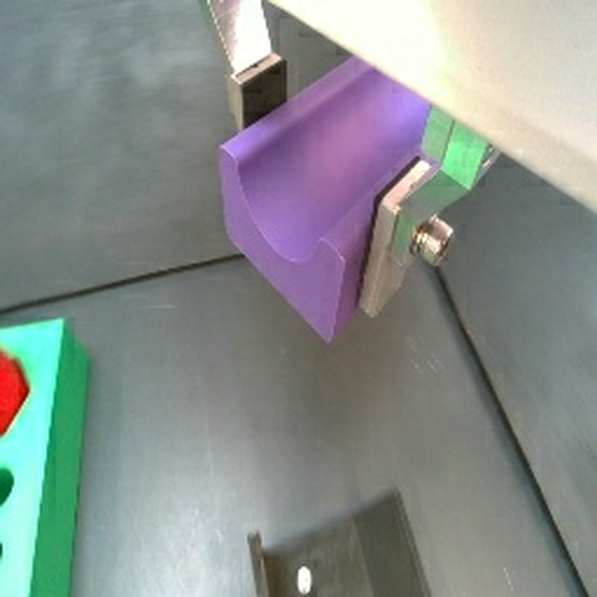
Is pixel (392, 199) at a shallower depth than pixel (500, 514)?
Yes

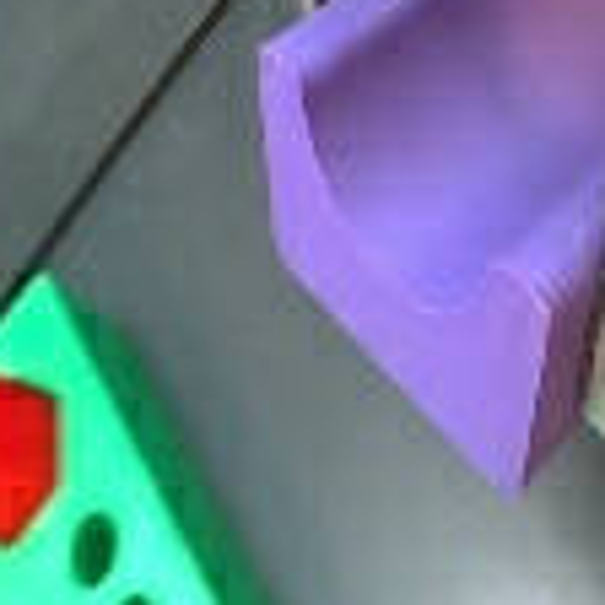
Is pixel (288, 72) at a shallower depth than pixel (186, 267)?
Yes

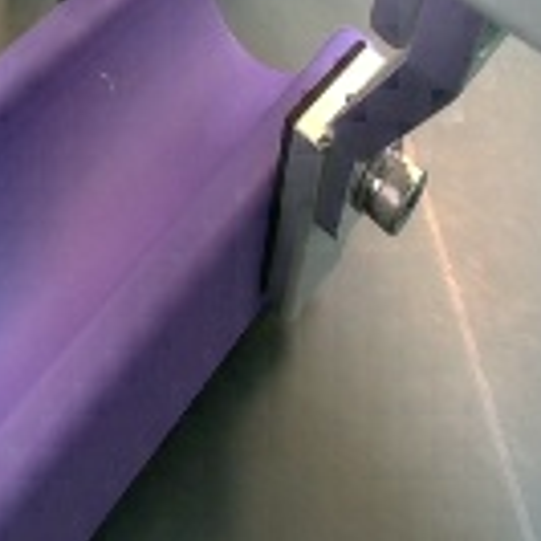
Is pixel (189, 254) at a shallower depth than pixel (518, 148)?
Yes

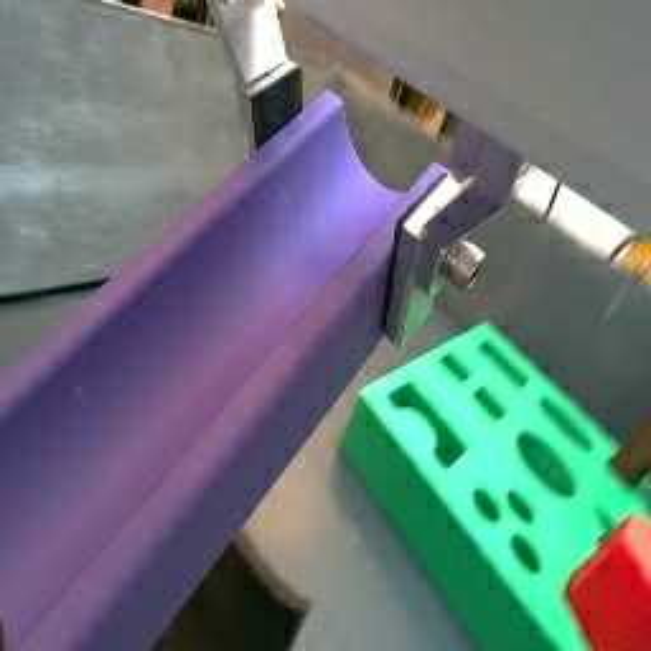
Is pixel (146, 130) at a shallower depth than pixel (72, 507)?
No

